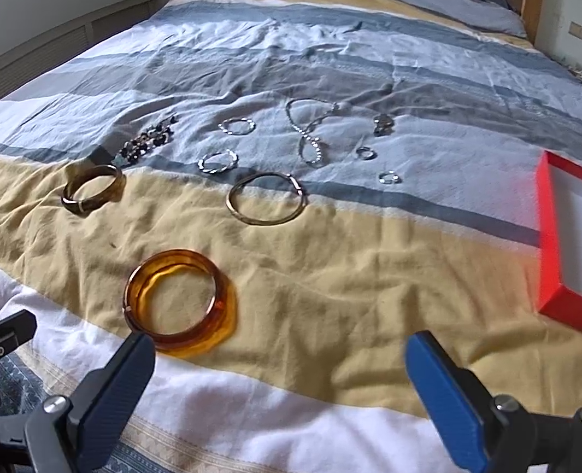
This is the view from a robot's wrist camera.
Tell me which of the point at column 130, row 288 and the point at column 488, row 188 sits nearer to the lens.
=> the point at column 130, row 288
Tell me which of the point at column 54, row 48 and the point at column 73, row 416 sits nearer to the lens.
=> the point at column 73, row 416
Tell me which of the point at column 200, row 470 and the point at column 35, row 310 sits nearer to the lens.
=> the point at column 200, row 470
